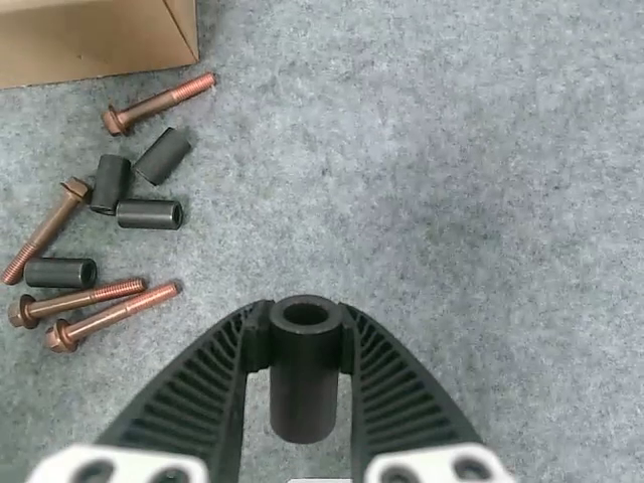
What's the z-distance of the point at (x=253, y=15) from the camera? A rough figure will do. 0.31 m.
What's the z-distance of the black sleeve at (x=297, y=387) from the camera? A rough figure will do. 0.13 m.
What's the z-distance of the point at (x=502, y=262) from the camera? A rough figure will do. 0.27 m.
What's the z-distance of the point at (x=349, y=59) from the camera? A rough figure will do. 0.30 m.
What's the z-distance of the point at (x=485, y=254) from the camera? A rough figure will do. 0.27 m.
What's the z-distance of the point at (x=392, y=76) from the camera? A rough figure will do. 0.30 m.
